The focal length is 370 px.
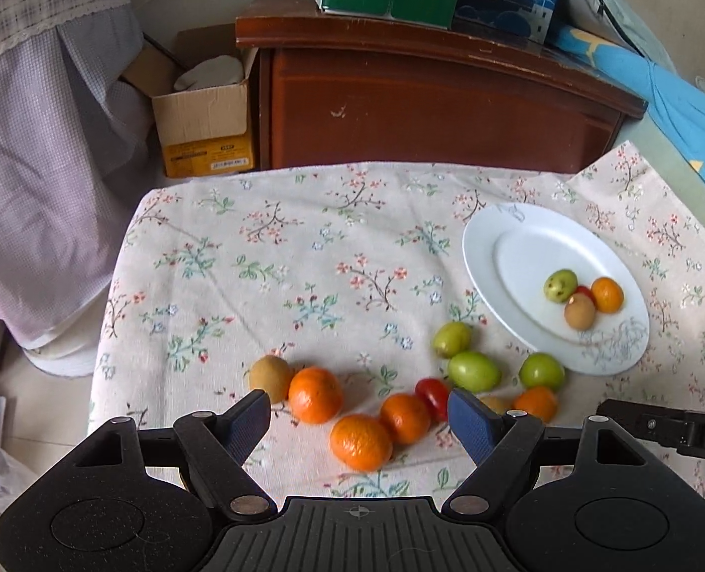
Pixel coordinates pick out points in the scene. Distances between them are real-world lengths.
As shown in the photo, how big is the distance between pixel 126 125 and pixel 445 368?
1.460 feet

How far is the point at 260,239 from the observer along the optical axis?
1.009 ft

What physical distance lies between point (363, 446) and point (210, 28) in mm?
731

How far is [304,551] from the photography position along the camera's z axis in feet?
0.156

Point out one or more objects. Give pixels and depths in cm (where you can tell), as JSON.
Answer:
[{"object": "cardboard box", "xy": [204, 119], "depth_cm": 41.9}, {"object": "dark wooden cabinet", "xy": [435, 105], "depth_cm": 34.2}, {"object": "brown fruit", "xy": [269, 378], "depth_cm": 20.1}, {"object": "cherry tomato", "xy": [433, 395], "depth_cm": 21.1}, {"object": "draped checked cloth", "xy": [42, 109]}, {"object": "white plate", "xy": [485, 239], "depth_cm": 32.2}]

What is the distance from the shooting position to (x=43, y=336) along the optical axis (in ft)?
1.385

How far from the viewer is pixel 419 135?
36.8 cm

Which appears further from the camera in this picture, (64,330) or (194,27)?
(194,27)

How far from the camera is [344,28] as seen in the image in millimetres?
258

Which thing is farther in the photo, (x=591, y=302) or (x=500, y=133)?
(x=500, y=133)

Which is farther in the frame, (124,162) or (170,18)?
(170,18)

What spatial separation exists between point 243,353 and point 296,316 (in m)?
0.046

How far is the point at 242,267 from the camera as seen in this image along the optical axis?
0.284 m

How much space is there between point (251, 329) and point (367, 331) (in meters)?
0.080

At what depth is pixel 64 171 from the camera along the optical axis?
1.072ft

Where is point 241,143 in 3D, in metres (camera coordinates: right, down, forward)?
(-0.153, -0.198, 0.475)

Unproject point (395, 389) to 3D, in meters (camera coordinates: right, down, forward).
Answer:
(0.027, 0.065, 0.229)

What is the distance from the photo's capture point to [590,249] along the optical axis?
34.3 cm
